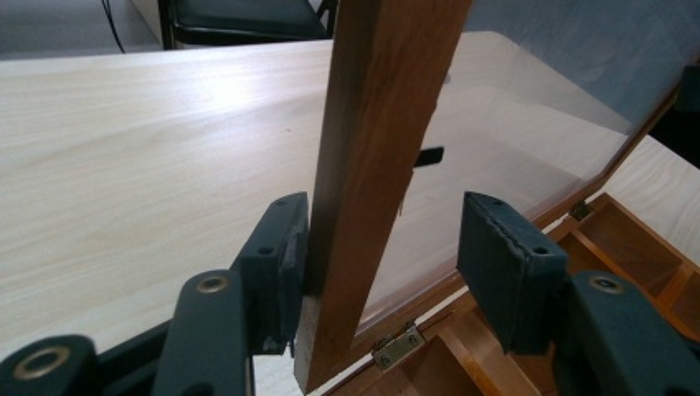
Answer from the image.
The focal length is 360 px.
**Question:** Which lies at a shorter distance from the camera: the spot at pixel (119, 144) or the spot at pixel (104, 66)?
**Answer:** spot at pixel (119, 144)

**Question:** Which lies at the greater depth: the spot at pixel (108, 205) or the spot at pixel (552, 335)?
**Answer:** spot at pixel (108, 205)

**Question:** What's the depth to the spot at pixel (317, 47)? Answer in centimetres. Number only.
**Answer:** 39.9

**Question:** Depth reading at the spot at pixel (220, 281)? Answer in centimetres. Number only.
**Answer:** 6.6

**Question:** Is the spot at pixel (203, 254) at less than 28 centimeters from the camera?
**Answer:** Yes.

